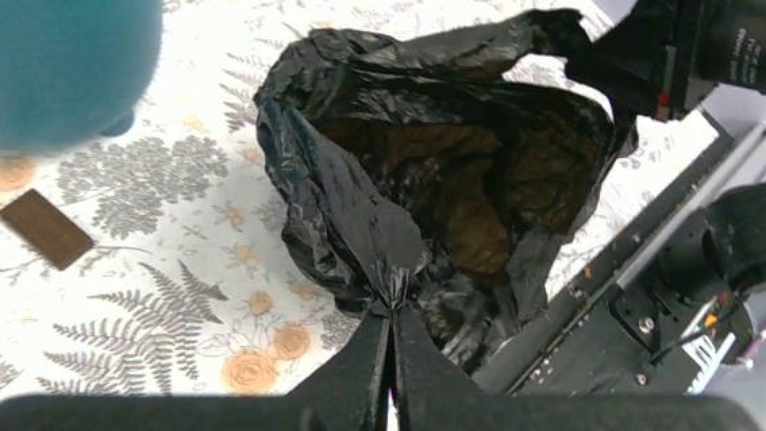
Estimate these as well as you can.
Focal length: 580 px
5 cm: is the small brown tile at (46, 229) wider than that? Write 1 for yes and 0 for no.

0

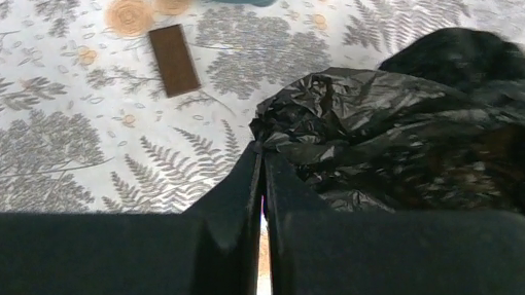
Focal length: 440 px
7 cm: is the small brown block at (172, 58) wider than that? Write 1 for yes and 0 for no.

0

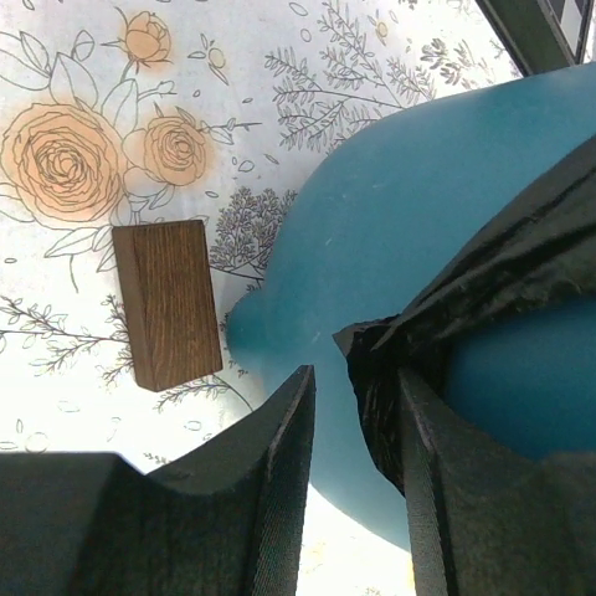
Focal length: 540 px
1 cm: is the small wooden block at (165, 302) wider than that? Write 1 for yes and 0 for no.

1

